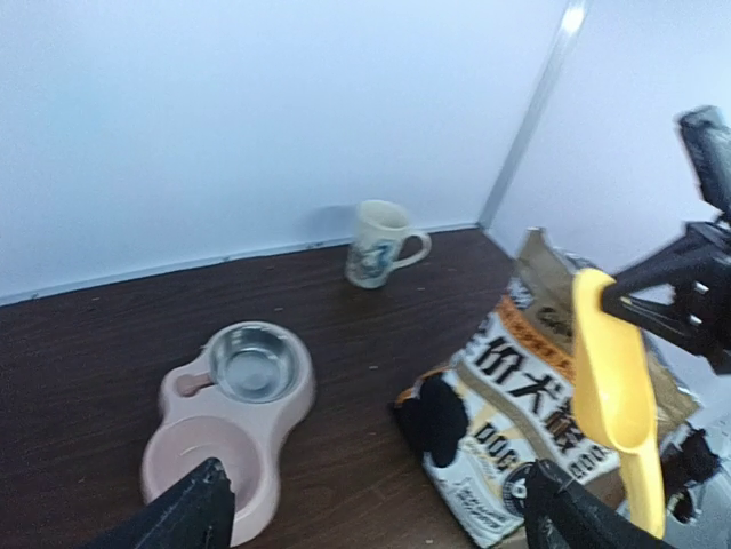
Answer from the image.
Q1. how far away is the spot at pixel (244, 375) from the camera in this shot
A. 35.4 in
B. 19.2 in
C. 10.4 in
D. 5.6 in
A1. B.

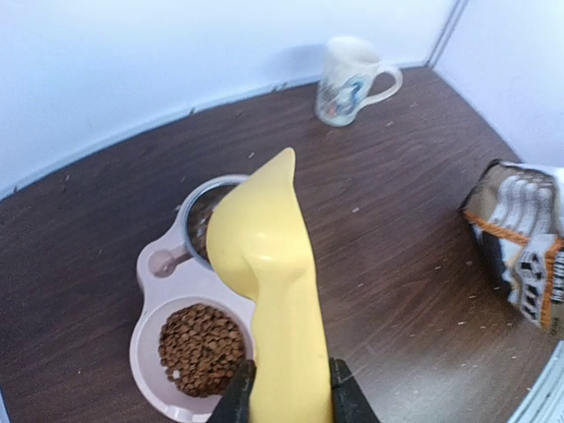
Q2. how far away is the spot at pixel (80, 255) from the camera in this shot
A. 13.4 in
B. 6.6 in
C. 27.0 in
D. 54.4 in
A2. A.

